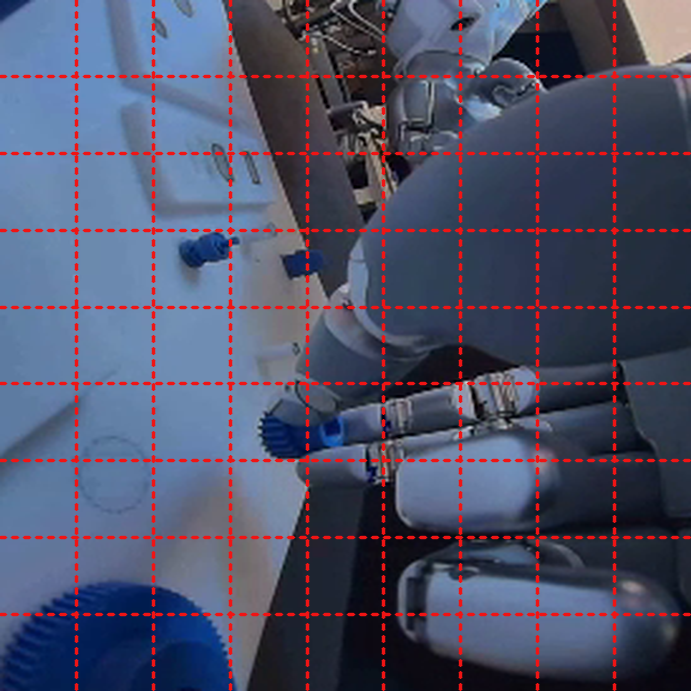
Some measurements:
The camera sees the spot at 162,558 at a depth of 9.4 centimeters.
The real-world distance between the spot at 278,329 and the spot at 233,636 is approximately 16.9 centimeters.
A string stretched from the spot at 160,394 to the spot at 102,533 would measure 5.2 centimeters.
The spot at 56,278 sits 8.7 centimeters from the camera.
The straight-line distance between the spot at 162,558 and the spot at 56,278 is 8.8 centimeters.
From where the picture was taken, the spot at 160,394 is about 12.0 centimeters away.
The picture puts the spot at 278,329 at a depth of 22.1 centimeters.
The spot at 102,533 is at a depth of 8.1 centimeters.
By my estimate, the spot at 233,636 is 10.0 centimeters from the camera.
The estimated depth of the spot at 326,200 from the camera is 43.4 centimeters.
